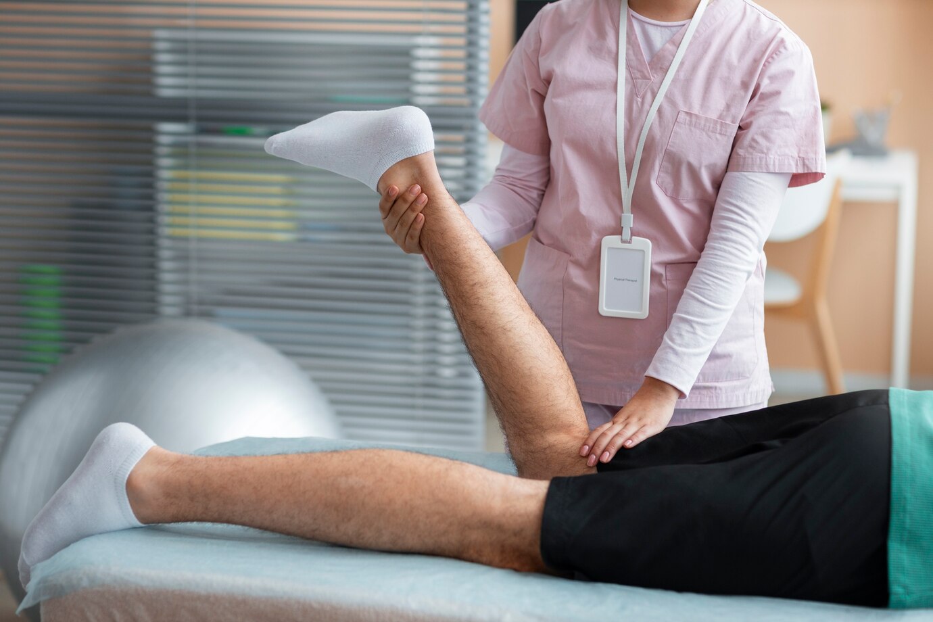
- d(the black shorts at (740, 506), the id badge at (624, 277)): 0.41 metres
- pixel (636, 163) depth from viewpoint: 1.88 metres
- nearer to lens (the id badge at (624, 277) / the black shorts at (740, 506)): The black shorts
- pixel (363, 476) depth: 1.66 metres
